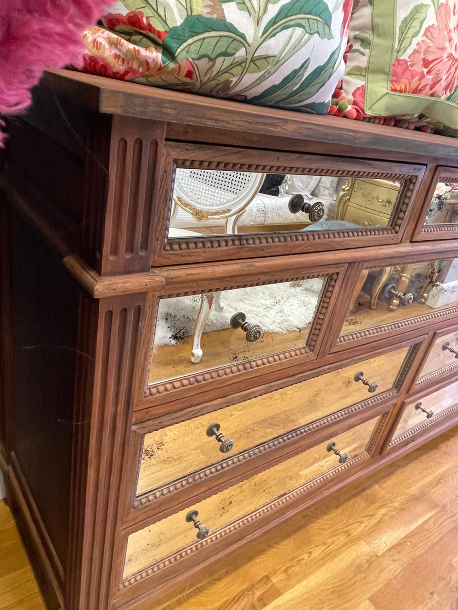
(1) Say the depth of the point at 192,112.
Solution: Somewhere near 751 mm.
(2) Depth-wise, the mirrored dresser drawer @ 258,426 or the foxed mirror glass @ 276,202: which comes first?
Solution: Closer: the foxed mirror glass
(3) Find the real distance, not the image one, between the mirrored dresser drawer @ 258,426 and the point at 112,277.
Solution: Best guess: 532 mm.
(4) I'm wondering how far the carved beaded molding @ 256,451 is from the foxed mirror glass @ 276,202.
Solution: approx 524 mm
